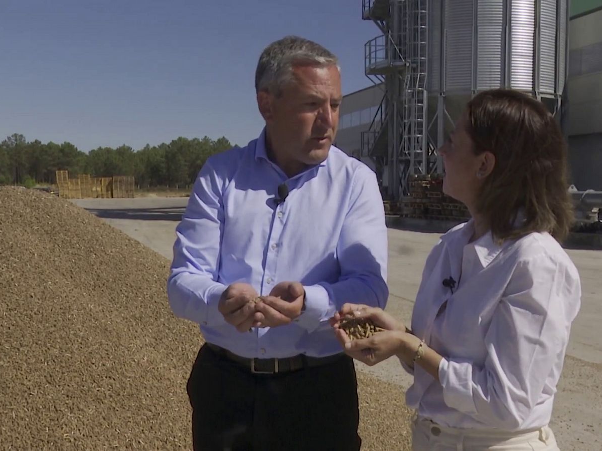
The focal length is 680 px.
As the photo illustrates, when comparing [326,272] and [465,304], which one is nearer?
[465,304]

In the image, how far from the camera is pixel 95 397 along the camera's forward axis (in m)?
3.87

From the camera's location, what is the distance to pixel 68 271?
518 cm

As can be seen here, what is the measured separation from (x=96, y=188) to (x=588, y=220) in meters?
45.4

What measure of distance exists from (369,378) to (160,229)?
18.8 m

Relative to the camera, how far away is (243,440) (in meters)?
2.24

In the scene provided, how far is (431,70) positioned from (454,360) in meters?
25.5

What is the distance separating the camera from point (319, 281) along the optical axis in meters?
2.24

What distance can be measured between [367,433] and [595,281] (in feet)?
29.5

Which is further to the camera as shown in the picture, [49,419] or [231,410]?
[49,419]

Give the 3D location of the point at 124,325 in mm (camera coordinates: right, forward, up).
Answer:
(-1214, 4685, -690)

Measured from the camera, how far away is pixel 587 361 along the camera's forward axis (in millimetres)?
6563

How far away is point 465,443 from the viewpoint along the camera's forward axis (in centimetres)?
189

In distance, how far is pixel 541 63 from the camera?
81.6 ft

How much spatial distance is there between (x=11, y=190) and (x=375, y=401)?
4.02 meters

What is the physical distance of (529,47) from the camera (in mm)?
24886

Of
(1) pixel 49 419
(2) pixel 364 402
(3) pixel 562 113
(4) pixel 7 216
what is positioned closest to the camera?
(1) pixel 49 419

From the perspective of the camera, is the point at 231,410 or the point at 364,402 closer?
the point at 231,410

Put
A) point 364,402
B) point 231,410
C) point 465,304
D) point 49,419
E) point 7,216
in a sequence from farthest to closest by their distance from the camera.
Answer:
point 7,216, point 364,402, point 49,419, point 231,410, point 465,304

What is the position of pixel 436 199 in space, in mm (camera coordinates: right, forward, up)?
(5082, 25160, 986)

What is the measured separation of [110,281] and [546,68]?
23.3m

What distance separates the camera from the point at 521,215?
1852mm

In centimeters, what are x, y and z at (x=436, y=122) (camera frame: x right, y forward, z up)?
(534, 2653, 407)
